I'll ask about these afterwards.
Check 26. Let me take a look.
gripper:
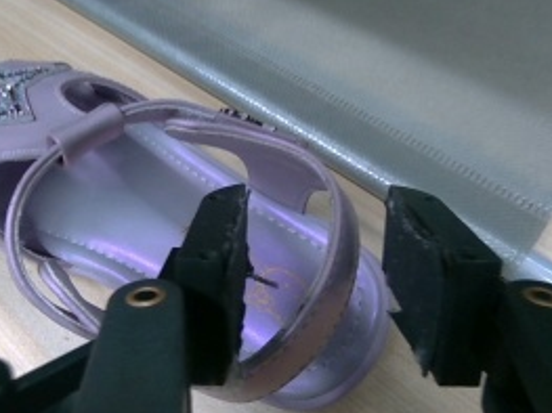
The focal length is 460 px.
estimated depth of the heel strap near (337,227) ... 0.076m.
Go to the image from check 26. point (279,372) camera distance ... 0.076m.
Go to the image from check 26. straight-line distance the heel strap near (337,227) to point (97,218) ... 0.103m.
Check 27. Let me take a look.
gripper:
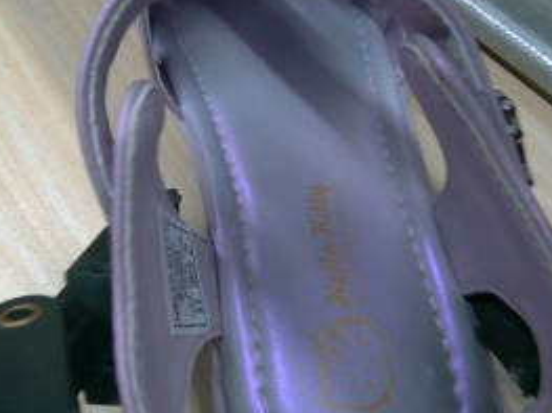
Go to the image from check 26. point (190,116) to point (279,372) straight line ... 0.055m.
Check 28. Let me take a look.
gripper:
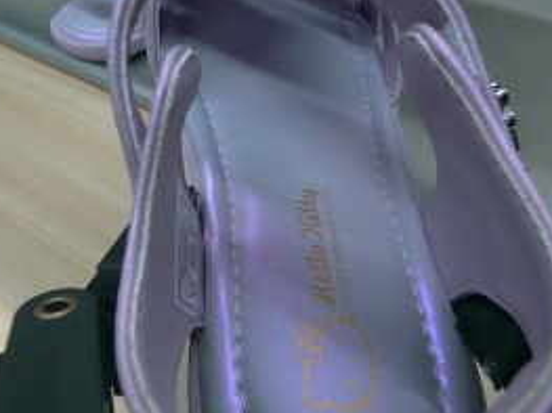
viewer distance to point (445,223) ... 0.085m.
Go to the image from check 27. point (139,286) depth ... 0.064m.
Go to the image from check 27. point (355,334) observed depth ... 0.083m.
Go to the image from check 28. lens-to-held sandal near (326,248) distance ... 0.092m.
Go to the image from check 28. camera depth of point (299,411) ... 0.079m.
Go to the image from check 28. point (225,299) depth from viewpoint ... 0.088m.
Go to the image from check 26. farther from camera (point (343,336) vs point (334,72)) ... Point (334,72).
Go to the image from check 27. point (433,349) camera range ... 0.081m.
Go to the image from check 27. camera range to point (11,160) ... 0.125m.
